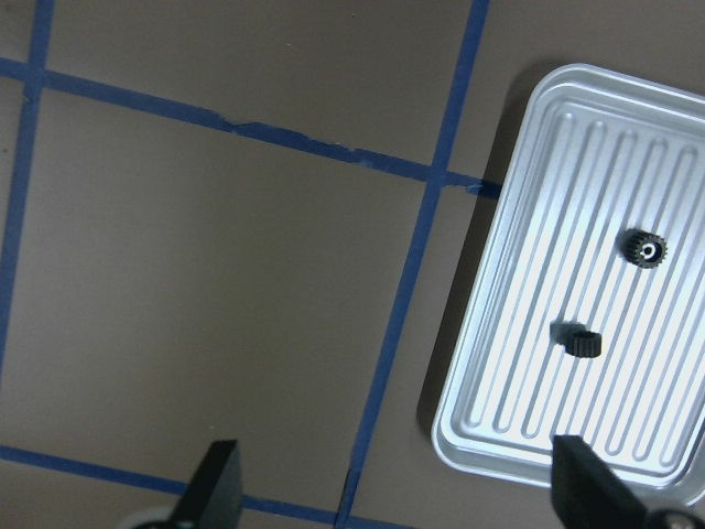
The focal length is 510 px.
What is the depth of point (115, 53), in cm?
29.3
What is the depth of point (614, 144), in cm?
31.1
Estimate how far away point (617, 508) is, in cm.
11.0
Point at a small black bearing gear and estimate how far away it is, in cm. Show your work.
Position in the image: (644, 248)
Edges: (639, 265), (649, 233)
Apparent size = sqrt((649 - 639)^2 + (265 - 233)^2) = 34 px
True size ≈ 2.1 cm
Depth = focal length * true size / apparent size = 510 * 2.1 / 34 = 31.5 cm
